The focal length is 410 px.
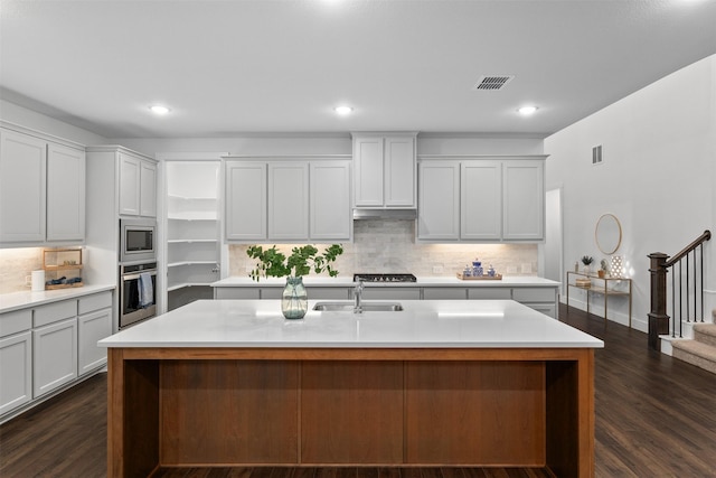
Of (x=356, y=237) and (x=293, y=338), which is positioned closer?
(x=293, y=338)

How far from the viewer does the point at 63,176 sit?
13.4 feet

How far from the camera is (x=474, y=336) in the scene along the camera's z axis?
7.35 ft

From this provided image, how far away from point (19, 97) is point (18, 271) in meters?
1.62

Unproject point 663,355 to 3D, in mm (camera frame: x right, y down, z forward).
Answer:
(3533, 1344, 4777)

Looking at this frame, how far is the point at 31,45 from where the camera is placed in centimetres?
281

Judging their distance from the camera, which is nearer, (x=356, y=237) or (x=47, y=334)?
(x=47, y=334)

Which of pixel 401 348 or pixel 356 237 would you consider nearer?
pixel 401 348

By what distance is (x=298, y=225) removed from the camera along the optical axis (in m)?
5.08

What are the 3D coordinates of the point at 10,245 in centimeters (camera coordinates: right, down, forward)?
(-293, 6, 349)

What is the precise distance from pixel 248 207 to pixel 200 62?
2214 millimetres

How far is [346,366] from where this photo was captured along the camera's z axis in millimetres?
2488

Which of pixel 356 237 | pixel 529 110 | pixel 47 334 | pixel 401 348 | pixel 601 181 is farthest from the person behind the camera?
pixel 601 181

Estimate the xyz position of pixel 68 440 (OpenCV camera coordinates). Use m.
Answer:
(-2.01, 1.40, 2.88)

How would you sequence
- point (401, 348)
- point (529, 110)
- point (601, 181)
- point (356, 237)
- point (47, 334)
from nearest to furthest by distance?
point (401, 348) → point (47, 334) → point (529, 110) → point (356, 237) → point (601, 181)

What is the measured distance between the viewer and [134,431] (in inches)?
90.0

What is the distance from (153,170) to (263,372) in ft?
12.6

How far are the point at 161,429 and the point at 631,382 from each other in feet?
13.3

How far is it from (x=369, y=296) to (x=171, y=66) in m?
3.03

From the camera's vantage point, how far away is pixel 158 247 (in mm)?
5320

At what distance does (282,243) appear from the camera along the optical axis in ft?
16.8

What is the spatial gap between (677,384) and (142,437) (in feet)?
14.7

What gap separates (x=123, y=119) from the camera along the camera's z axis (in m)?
4.54
